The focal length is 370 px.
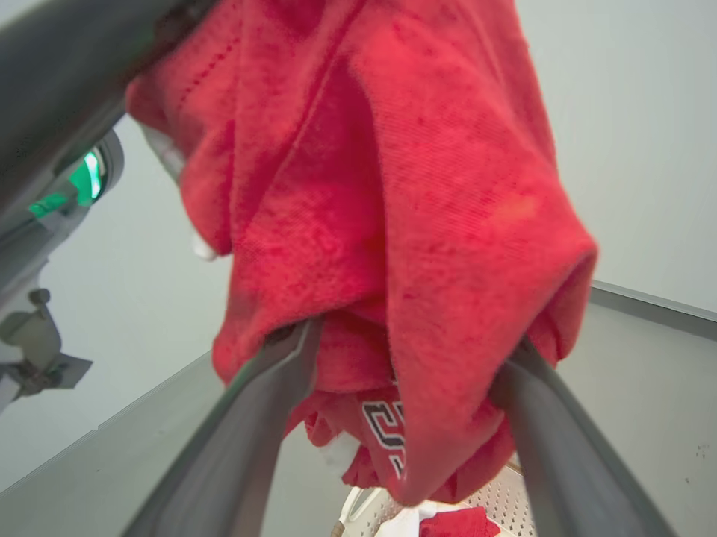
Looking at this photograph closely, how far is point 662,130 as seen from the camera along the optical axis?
53.4 cm

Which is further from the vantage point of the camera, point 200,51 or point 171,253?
point 171,253

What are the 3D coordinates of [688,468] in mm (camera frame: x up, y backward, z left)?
(-292, -486, -480)

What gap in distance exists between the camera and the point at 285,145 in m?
0.081

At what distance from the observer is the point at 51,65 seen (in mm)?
74

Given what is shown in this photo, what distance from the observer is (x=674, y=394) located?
0.577 meters

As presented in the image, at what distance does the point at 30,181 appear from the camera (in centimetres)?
8.2

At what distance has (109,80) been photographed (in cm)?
8.1

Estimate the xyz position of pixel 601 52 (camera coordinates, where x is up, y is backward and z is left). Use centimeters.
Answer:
(34.1, -53.8, -38.1)

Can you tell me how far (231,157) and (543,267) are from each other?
0.233 ft

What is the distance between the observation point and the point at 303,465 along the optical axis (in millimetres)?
639

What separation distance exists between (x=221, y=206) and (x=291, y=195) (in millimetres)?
18

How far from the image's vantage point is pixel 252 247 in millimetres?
85

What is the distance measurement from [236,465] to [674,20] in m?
0.717

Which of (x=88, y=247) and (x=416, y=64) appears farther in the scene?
(x=88, y=247)

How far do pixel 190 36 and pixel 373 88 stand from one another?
0.156 feet

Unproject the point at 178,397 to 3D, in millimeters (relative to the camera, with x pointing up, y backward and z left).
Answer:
(-262, -765, 365)

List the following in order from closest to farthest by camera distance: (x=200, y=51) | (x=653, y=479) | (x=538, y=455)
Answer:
(x=538, y=455) → (x=200, y=51) → (x=653, y=479)

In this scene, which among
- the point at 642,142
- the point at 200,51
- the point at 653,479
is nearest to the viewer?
the point at 200,51

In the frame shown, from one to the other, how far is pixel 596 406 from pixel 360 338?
26.22 inches

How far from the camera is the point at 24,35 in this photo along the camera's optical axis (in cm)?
7.0

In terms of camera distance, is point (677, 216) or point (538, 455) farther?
point (677, 216)

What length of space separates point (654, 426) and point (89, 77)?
2.507 feet
